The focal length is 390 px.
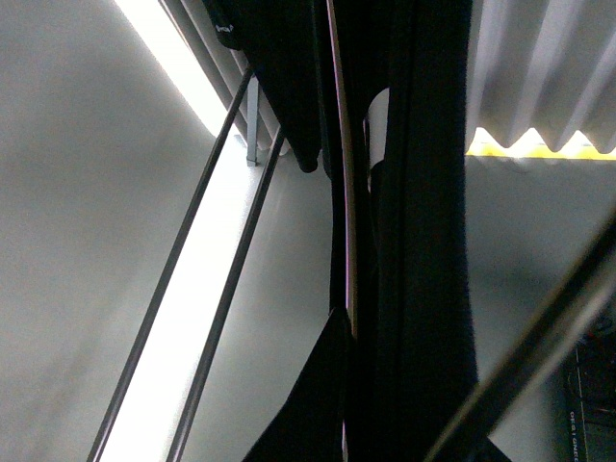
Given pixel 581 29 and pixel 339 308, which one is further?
pixel 581 29

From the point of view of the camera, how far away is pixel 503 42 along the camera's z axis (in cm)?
99.1

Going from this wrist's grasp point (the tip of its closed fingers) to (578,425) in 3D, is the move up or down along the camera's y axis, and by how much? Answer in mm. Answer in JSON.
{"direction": "down", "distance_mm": 430}

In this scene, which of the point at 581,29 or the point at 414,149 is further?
the point at 581,29

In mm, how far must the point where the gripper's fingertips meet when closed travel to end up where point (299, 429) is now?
46

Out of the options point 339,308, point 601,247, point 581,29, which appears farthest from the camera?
point 581,29

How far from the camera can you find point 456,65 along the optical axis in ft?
0.25

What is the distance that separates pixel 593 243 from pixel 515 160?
1431 millimetres

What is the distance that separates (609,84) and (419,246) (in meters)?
1.28

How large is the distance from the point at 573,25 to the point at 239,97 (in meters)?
0.84

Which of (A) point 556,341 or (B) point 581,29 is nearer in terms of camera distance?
(A) point 556,341

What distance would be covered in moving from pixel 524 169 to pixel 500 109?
245 millimetres

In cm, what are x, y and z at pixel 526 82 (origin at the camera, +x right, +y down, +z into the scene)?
(59.7, -42.0, 103.5)

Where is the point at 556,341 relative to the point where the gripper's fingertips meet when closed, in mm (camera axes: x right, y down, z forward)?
(28, -2, -43)

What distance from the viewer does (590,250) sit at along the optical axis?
0.212 ft

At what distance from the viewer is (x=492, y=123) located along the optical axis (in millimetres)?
1233

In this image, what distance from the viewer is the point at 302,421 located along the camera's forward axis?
0.199ft

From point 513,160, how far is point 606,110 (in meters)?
0.29

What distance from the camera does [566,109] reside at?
1.07 m

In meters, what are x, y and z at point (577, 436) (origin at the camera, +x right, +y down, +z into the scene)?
(0.641, 0.474, 0.903)

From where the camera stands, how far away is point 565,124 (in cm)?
111.1

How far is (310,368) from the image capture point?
73mm

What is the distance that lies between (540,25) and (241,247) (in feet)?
2.83

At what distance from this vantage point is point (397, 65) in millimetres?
81

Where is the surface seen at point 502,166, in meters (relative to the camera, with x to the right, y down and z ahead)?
(0.669, -0.238, 1.308)

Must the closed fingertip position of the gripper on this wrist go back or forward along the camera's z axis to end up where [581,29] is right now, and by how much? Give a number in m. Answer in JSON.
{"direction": "forward", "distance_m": 0.798}

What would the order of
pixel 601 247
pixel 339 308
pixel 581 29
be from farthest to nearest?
pixel 581 29 > pixel 339 308 > pixel 601 247
